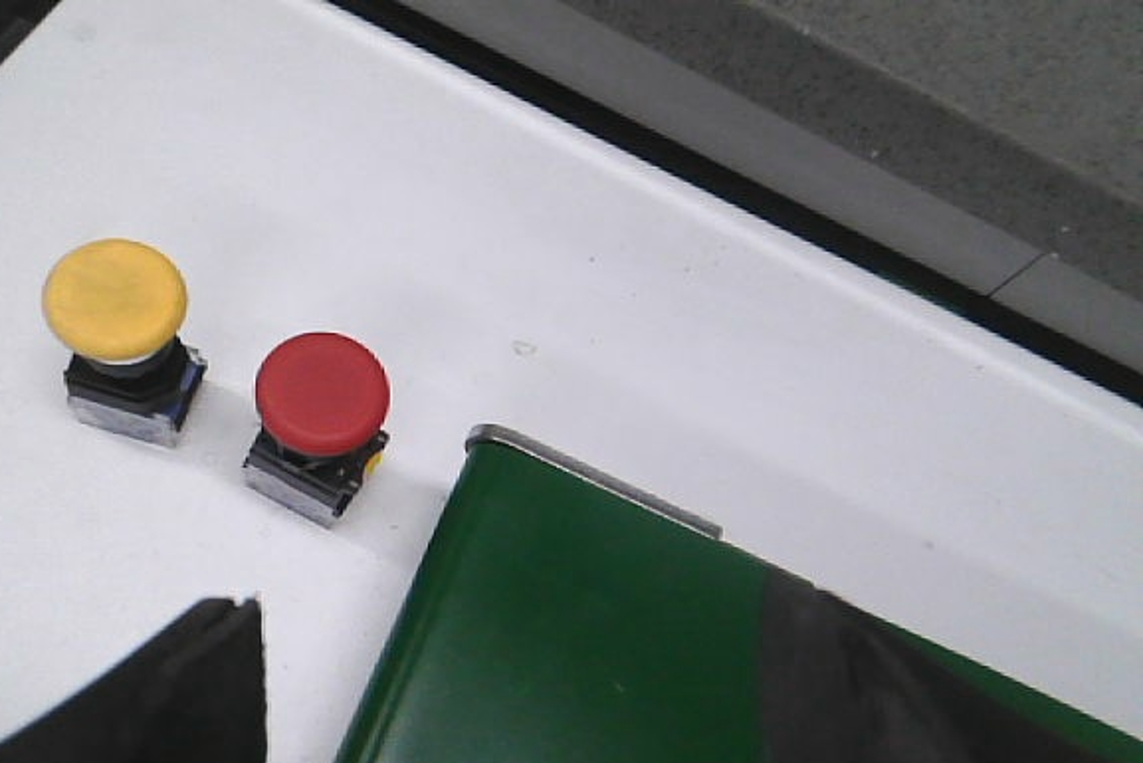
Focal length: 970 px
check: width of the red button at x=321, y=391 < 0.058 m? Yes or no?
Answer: Yes
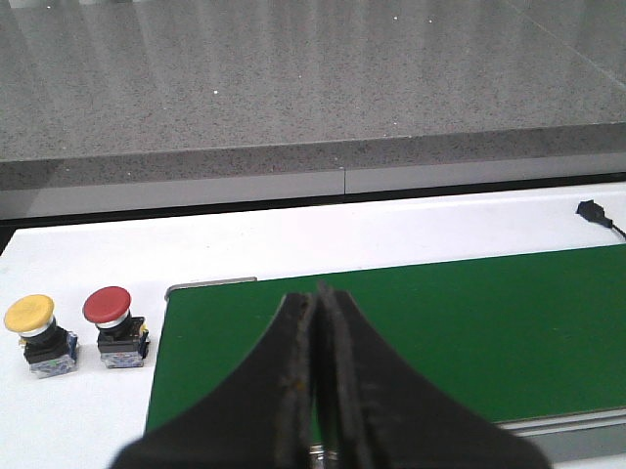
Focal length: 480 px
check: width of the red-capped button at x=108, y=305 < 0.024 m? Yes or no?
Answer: No
